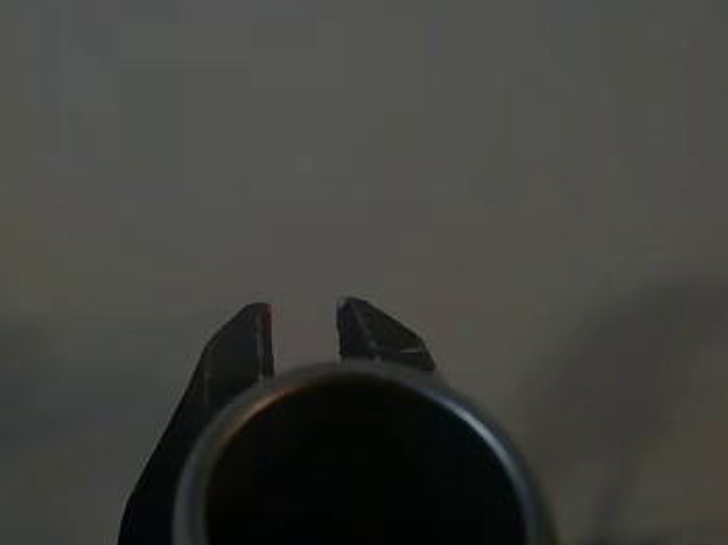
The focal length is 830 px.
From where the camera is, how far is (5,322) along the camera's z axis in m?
0.405

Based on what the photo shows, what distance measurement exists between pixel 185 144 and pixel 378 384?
301 mm

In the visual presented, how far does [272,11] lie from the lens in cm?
31.9

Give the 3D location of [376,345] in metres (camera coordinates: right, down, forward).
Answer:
(0.001, 0.008, 0.088)

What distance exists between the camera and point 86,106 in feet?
1.090

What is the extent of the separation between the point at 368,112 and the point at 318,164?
0.033 m

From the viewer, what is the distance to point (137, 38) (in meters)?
0.316

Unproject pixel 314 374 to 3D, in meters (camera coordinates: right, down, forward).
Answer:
(-0.004, 0.008, 0.069)

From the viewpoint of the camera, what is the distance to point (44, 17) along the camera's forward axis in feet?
0.998

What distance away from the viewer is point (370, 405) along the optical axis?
0.069 m

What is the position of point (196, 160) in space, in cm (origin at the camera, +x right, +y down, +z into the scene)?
(-7.4, -4.9, 35.8)

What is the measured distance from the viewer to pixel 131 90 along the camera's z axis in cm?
33.1

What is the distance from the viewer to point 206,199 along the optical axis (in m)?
0.374

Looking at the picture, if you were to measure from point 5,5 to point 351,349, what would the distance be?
269 millimetres

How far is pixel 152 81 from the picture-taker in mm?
329
